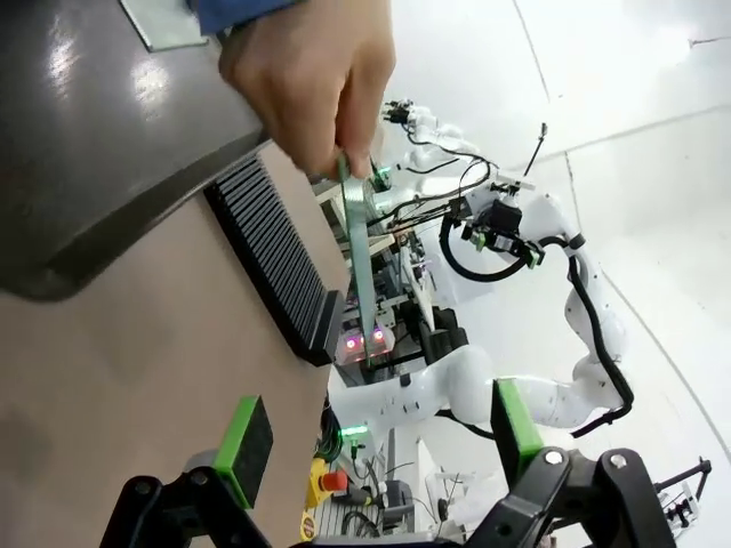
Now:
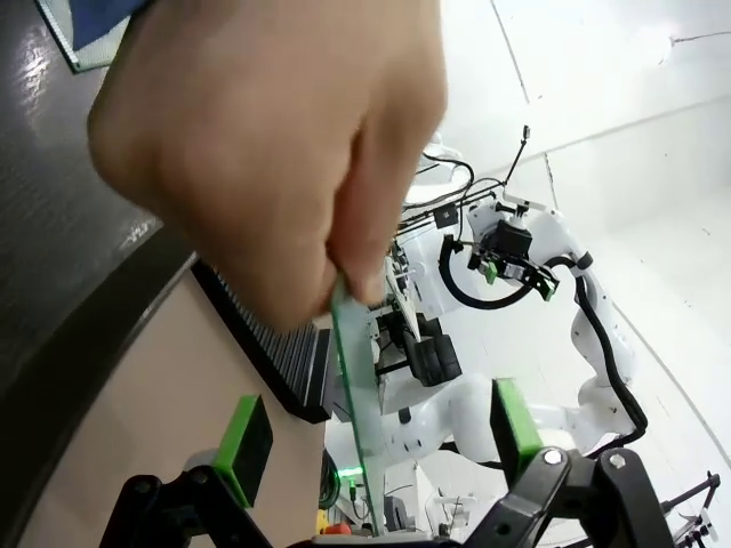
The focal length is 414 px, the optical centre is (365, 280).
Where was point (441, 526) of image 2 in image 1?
[440, 502]
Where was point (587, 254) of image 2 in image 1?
[579, 235]
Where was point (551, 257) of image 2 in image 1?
[544, 236]
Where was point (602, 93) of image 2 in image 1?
[622, 93]
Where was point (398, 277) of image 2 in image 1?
[414, 267]
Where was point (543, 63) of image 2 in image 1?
[563, 62]
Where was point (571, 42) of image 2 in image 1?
[592, 43]
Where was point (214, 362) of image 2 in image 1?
[233, 298]
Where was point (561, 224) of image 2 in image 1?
[555, 207]
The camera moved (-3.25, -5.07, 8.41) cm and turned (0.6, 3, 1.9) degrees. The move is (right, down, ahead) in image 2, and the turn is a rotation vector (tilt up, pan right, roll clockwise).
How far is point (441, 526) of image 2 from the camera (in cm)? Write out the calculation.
In image 1: (440, 502)
Lens distortion: too large to triangulate
Depth ≈ 113.3 cm
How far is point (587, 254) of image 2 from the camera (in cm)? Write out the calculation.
In image 1: (579, 235)
Lens distortion: too large to triangulate
Depth ≈ 75.5 cm
